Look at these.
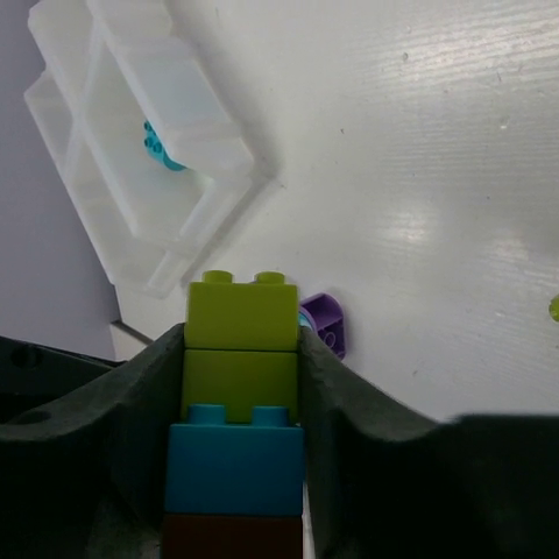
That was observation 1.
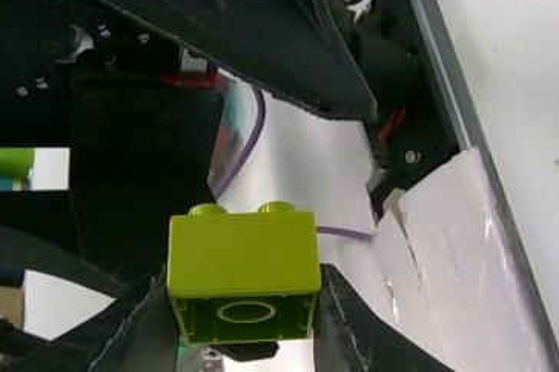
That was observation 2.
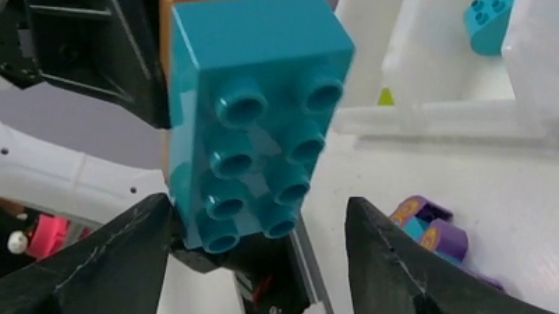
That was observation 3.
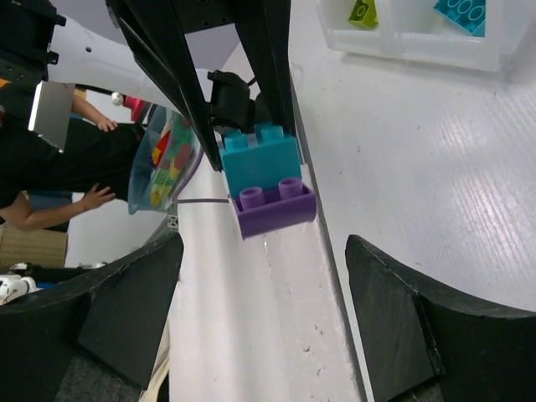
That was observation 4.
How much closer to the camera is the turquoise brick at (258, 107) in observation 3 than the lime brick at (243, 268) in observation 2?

24mm

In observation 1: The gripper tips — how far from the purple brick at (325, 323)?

215mm

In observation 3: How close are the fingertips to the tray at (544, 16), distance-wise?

305mm

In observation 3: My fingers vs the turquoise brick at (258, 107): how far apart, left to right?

right by 2mm

